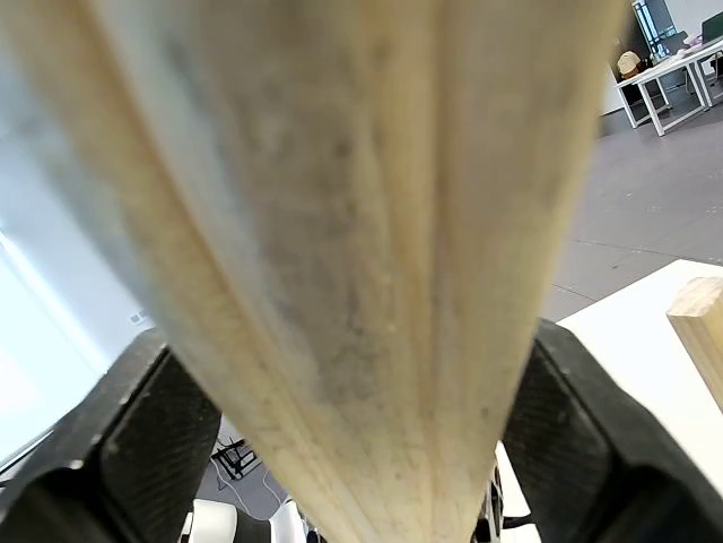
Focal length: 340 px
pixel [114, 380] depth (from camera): 6.0cm.
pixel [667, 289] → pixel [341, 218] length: 72.6cm.
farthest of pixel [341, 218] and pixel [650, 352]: Pixel [650, 352].
